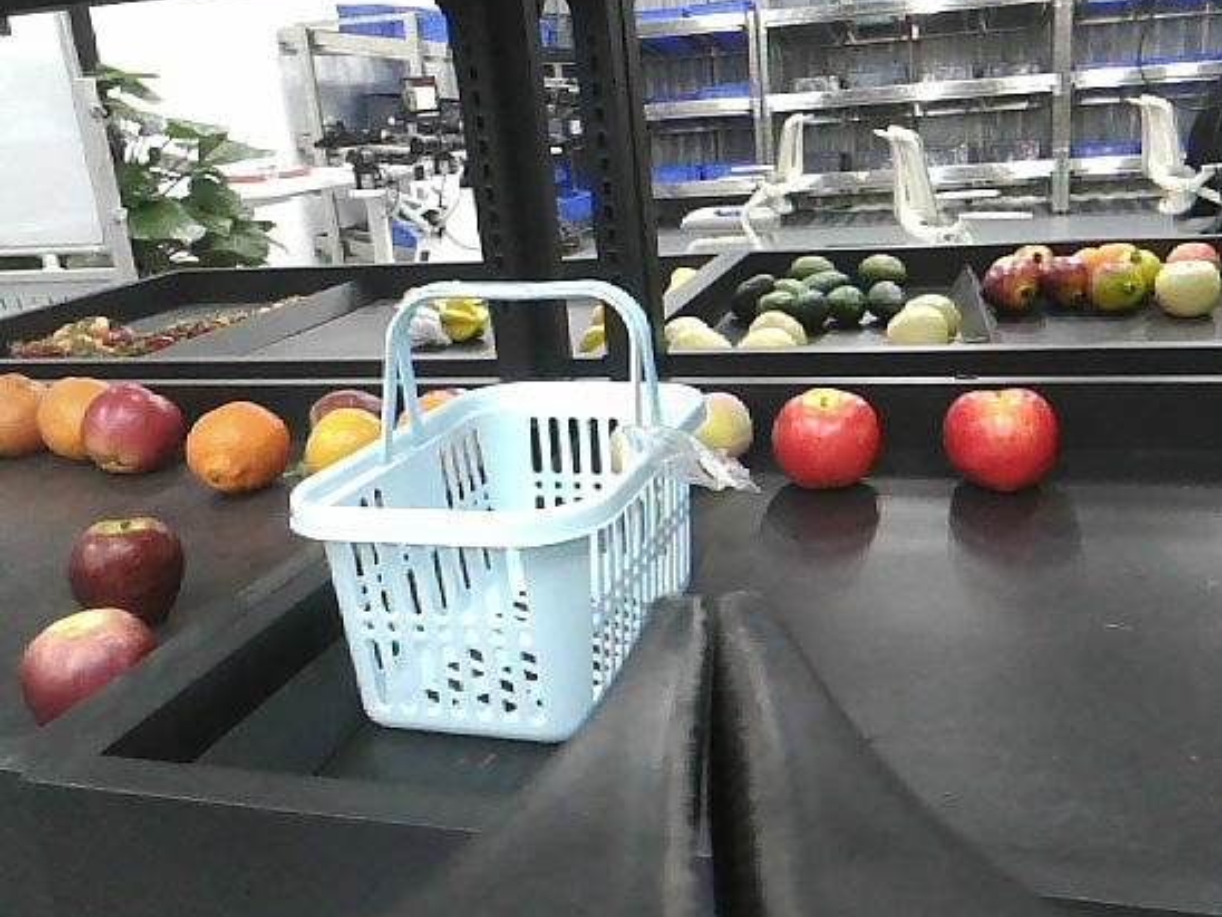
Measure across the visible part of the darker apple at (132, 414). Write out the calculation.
Real size ≈ 9.5 cm
Endpoints: (132, 384), (132, 471)
Apparent size = 471 - 384 = 87 px
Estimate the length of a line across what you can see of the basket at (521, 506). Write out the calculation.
Real size ≈ 26.1 cm
Endpoints: (295, 489), (687, 520)
Apparent size = √((687 - 295)² + (520 - 489)²) = 393 px
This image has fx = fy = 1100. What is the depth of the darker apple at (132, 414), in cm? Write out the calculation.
Distance = focal length · real size / apparent size = 1100 · 9.5 / 87 = 120.1 cm
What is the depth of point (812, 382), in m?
1.114
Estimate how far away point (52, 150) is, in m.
2.102
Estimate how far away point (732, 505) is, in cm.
98.7
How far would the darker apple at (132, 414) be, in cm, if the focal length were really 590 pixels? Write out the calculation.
Distance = focal length · real size / apparent size = 590 · 9.5 / 87 = 64.4 cm
